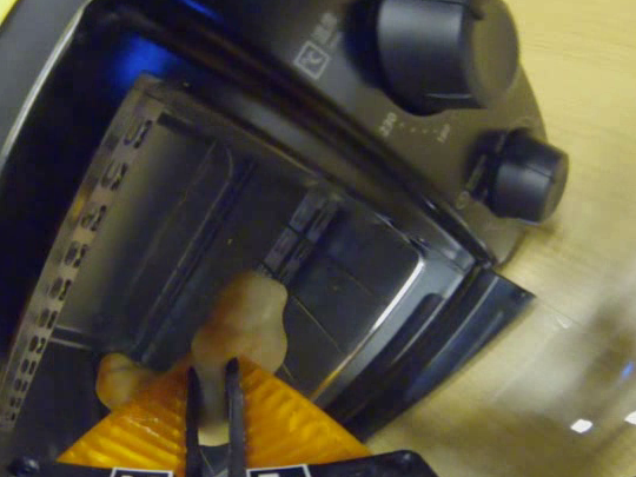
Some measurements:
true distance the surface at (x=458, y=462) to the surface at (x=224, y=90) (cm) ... 19.9
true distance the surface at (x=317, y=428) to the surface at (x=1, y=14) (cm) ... 65.8
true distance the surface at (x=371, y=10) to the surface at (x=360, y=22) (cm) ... 0.5
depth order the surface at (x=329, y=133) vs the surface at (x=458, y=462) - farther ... surface at (x=458, y=462)
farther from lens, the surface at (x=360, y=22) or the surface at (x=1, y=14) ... surface at (x=1, y=14)
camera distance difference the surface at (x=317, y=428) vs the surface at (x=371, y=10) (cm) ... 2.2
